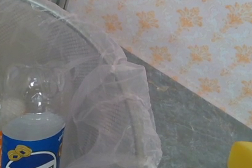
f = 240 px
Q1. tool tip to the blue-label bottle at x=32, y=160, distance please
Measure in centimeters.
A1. roughly 14.8 cm

